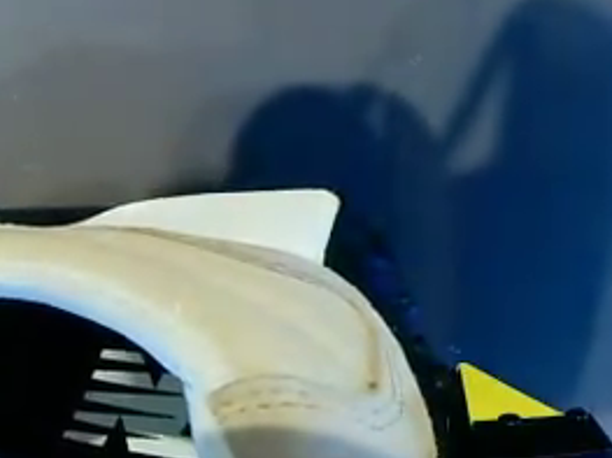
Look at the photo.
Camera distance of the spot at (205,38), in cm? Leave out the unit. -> 15.7
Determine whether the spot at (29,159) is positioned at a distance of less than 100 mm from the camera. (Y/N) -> N
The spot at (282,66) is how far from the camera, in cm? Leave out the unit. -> 15.9
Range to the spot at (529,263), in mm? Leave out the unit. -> 169
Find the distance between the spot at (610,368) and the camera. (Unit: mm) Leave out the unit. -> 175
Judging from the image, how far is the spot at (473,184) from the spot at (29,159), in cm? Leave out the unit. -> 16.3
